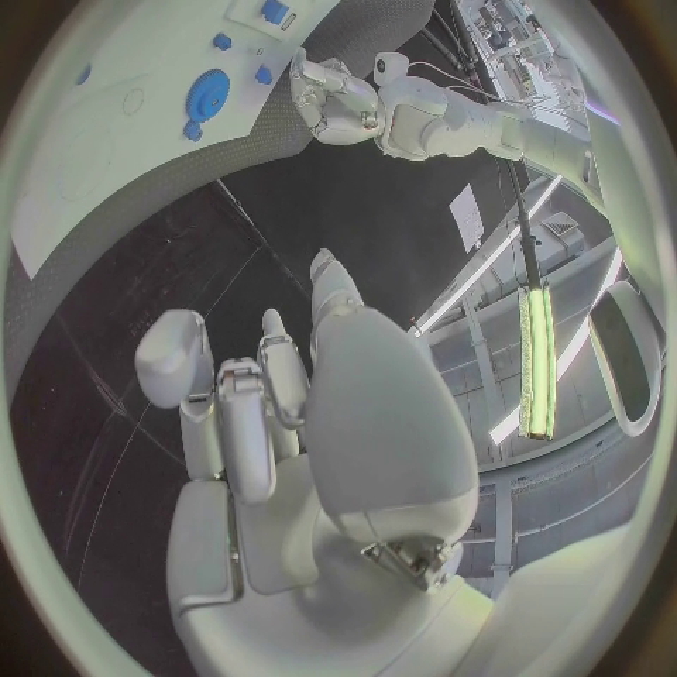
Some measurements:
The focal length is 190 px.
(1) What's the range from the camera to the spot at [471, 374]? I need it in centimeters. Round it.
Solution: 225 centimeters
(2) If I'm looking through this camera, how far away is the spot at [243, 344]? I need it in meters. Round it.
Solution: 0.77 meters
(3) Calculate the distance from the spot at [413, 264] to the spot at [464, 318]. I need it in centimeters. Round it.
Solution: 197 centimeters
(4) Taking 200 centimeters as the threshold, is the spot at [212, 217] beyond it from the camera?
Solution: no
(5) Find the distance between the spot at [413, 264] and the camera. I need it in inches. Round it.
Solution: 40 inches
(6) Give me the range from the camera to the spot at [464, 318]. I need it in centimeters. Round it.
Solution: 236 centimeters
